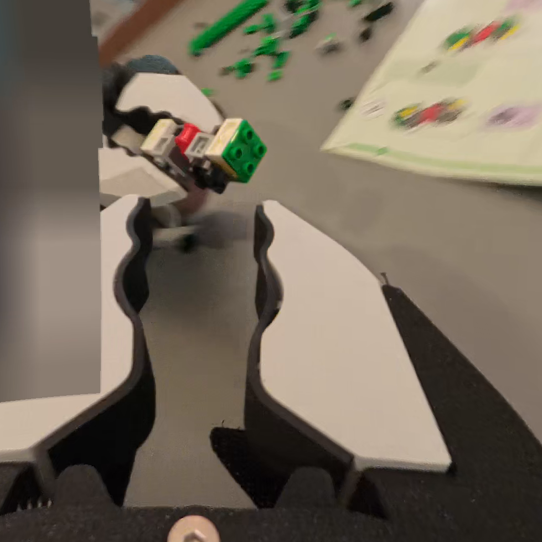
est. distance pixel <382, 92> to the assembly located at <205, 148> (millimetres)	189
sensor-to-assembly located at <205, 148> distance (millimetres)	153
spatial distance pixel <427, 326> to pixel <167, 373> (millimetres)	218
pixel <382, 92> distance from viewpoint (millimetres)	299
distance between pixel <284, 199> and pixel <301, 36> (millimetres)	169
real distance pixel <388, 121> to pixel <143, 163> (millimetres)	173
